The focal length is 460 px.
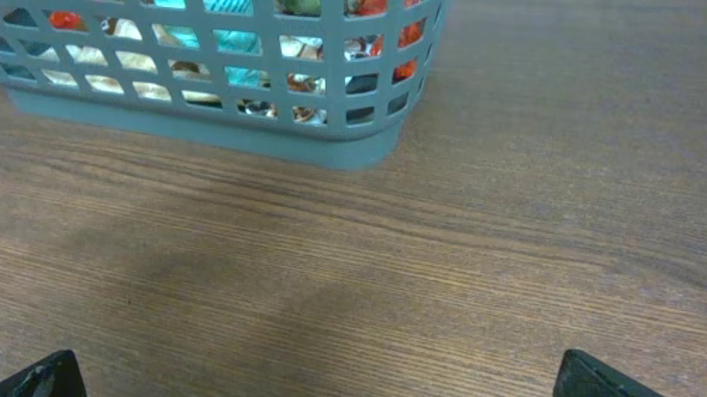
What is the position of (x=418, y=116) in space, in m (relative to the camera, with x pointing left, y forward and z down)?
(-0.048, 0.349, -0.062)

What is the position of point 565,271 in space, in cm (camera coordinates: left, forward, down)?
(-11.6, 25.7, 4.0)

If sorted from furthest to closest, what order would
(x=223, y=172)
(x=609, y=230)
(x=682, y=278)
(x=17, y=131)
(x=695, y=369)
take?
(x=17, y=131), (x=223, y=172), (x=609, y=230), (x=682, y=278), (x=695, y=369)

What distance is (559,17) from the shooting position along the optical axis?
44.6 cm

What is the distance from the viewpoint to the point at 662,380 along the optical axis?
0.22 meters

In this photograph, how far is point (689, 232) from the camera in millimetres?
274

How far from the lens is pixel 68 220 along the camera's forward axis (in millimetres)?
282

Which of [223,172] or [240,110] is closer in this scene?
[240,110]

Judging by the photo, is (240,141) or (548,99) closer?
(240,141)

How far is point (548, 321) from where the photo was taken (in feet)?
0.78

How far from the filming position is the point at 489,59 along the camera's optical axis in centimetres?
39.9

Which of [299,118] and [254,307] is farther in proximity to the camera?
[299,118]

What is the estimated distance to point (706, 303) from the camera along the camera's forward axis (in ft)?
0.80

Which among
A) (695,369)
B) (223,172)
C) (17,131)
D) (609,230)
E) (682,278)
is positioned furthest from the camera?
(17,131)

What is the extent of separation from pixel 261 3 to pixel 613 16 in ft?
1.24

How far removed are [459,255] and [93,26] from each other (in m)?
0.25

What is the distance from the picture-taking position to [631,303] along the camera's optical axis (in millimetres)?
244

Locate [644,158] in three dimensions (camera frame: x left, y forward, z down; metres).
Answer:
(-0.193, 0.316, -0.027)

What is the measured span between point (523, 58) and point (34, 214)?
394 millimetres

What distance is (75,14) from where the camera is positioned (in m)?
0.27

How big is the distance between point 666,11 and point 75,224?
1.760ft

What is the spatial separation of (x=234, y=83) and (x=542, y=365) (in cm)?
22.2

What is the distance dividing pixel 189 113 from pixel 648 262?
292 millimetres
